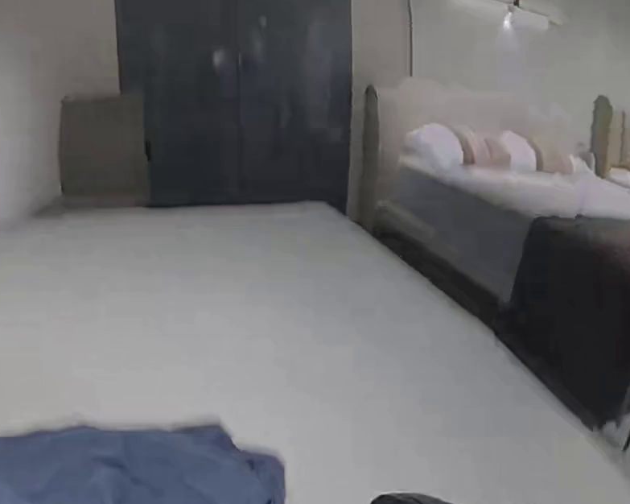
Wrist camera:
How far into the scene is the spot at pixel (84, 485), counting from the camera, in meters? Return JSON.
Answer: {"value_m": 0.319}
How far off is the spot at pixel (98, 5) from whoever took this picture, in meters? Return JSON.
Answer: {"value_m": 2.193}
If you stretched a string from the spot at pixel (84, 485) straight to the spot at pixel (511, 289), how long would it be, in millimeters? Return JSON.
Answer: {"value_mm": 1765}
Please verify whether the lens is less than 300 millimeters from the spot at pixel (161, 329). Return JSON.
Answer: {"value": false}
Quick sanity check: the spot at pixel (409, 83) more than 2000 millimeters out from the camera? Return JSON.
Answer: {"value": true}
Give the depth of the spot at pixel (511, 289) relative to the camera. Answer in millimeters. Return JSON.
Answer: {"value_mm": 1782}
